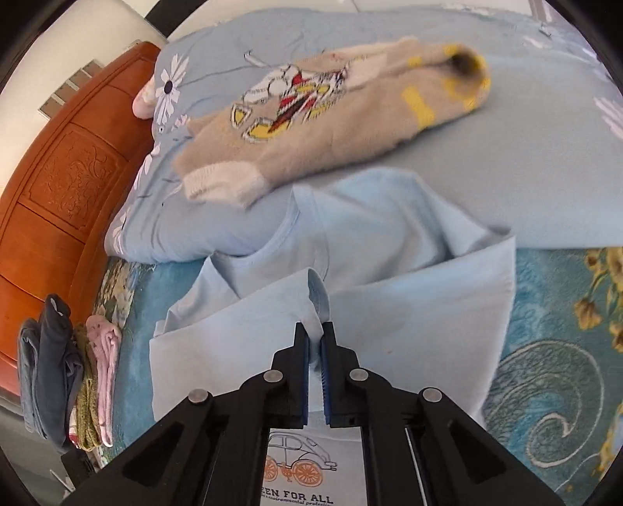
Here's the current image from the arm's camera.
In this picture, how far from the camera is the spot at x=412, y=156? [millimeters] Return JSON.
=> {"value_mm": 158}
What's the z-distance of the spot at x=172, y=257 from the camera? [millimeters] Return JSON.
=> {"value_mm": 323}
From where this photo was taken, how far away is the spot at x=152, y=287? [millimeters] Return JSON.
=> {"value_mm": 381}
